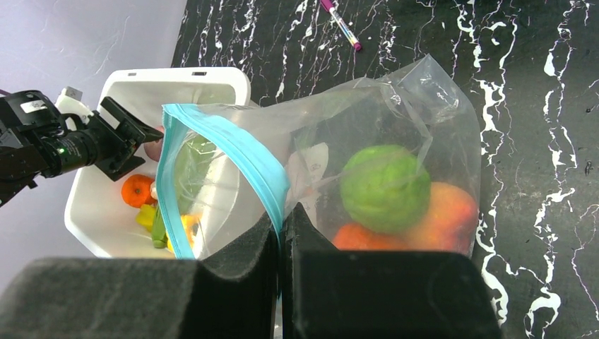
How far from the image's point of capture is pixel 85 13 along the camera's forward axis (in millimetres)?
637

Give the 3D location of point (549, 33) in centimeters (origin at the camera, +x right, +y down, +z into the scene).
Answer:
(26.8, -14.9, 32.5)

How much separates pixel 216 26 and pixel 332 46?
1.110 feet

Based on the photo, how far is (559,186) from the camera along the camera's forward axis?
0.295 metres

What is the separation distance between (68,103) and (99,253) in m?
0.250

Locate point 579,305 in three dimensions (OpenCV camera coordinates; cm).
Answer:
(24.9, 11.8, 27.0)

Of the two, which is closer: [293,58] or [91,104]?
[293,58]

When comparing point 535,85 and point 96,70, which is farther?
point 96,70

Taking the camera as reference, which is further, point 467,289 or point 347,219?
point 347,219

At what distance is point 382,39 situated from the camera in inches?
17.34

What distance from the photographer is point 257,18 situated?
0.611 metres

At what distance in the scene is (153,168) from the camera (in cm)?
69.1

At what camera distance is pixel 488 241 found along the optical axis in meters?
0.318

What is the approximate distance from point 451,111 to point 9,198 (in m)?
0.536

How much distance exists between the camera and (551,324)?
27.8 cm

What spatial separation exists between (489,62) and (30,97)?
59.8 centimetres

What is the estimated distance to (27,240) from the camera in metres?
0.598

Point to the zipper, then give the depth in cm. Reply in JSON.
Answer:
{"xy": [233, 152], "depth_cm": 11.2}
